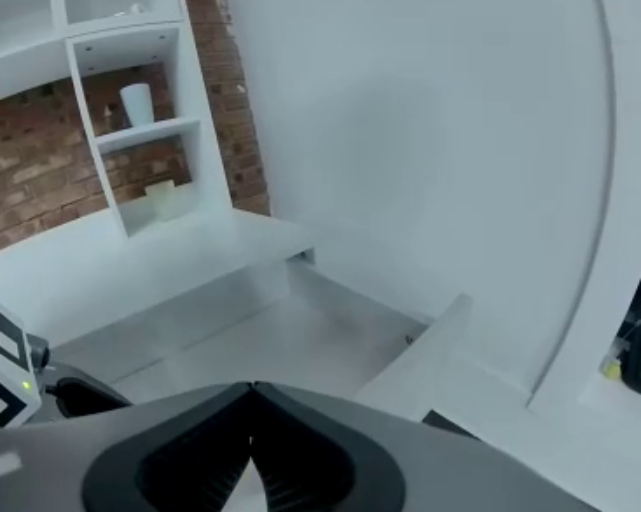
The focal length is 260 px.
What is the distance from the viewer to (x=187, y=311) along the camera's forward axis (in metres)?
0.367

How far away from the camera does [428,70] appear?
48.4cm

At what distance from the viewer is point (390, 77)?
547 millimetres

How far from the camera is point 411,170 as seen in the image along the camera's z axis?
2.014 ft

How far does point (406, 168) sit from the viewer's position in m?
0.622

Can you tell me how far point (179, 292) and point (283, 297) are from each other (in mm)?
230

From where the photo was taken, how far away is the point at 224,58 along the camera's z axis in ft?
2.719

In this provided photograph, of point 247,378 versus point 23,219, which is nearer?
point 247,378

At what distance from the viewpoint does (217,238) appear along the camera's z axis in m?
0.469

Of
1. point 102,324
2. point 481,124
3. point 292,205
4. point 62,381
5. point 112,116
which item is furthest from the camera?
point 292,205

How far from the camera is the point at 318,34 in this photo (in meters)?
0.607

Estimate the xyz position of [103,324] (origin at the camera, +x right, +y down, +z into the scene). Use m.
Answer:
(-0.249, 0.081, 0.236)

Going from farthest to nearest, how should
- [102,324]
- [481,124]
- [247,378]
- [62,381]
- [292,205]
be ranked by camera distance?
1. [292,205]
2. [481,124]
3. [247,378]
4. [102,324]
5. [62,381]

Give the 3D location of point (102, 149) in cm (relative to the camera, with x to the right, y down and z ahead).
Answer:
(-53.6, -28.2, 49.7)

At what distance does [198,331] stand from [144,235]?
0.313 m

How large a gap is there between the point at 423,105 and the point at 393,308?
45.2cm

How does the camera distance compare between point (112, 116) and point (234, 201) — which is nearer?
point (112, 116)

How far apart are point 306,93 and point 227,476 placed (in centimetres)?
86.9

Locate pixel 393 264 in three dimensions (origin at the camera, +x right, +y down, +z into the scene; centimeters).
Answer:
(20.8, 2.4, 76.0)

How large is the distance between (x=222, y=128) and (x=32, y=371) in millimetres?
996

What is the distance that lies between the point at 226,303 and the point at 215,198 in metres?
0.374

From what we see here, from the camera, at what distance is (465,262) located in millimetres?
600

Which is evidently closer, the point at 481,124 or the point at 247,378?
the point at 247,378
